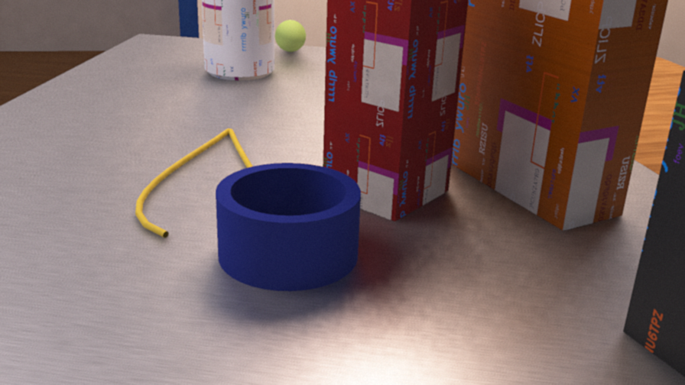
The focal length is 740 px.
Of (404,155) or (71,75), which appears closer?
(404,155)

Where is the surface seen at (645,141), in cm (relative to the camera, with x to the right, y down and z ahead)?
(30.2, -5.1, 73.8)

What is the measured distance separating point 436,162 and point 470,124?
0.230ft

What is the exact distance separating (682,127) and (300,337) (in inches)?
9.12

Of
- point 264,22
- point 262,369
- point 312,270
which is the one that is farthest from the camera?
point 264,22

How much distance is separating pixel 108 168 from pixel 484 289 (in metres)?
0.34

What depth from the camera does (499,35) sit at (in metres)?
0.58

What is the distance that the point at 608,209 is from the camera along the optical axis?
568 mm

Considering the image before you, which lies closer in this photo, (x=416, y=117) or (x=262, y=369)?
(x=262, y=369)

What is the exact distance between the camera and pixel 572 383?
0.39 metres

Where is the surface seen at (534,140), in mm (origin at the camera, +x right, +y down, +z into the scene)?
(146, -39, 563)

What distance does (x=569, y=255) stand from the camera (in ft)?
1.70

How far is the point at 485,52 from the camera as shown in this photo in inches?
23.44

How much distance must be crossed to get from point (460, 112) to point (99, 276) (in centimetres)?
33.0

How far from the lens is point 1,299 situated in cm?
44.4

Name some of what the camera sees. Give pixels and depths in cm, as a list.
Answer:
- ball [290,36]: 99.6 cm

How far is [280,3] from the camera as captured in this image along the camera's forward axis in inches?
52.52

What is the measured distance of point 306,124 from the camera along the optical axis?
75.1 centimetres
